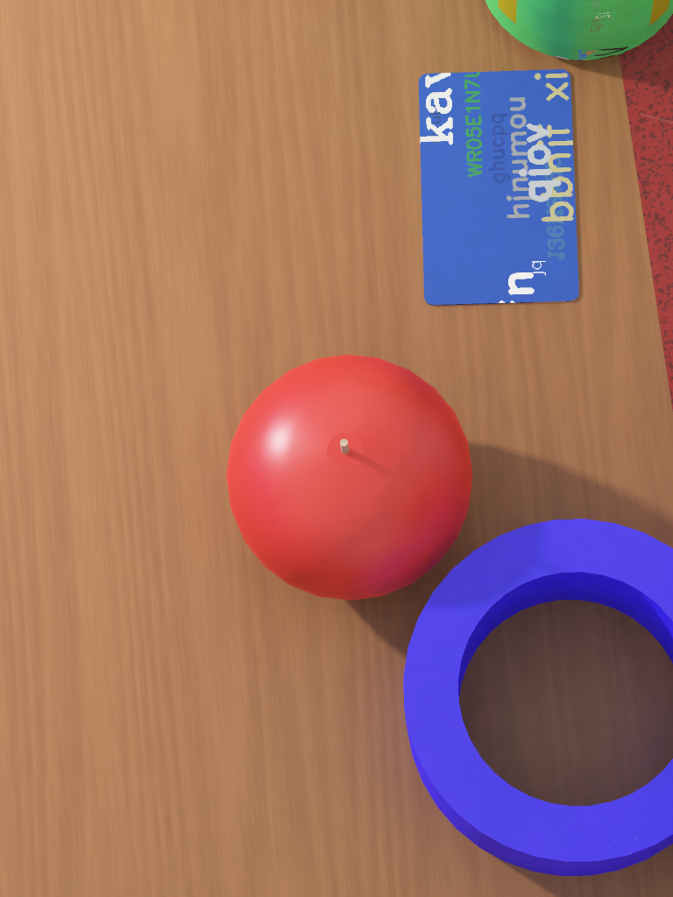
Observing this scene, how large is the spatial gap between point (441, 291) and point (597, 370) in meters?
0.06

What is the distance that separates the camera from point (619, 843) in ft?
3.00

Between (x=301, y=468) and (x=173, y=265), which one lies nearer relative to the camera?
(x=301, y=468)

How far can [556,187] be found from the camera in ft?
3.34

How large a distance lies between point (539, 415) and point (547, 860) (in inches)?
6.41

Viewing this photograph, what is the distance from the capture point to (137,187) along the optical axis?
1.03 m

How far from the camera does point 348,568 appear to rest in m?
0.93

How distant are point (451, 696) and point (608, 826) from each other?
0.07 metres

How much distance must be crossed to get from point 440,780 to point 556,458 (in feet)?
0.44

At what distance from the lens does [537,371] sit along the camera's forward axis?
100.4cm

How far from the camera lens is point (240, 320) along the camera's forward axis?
1.01 m

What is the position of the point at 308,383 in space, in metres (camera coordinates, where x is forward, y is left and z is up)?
(0.937, 0.009, 0.021)

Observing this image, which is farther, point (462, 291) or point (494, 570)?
point (462, 291)

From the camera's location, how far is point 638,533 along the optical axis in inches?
36.99

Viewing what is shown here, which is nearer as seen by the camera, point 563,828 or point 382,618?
point 563,828

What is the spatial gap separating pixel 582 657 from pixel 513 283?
0.13m

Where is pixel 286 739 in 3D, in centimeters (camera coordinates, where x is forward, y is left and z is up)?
(97.7, 1.7, -9.8)

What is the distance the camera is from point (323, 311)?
1012 mm

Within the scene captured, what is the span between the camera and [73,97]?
1.03 meters

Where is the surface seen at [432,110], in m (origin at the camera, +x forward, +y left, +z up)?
(1.027, -0.034, 0.120)

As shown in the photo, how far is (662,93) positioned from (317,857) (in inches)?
11.63
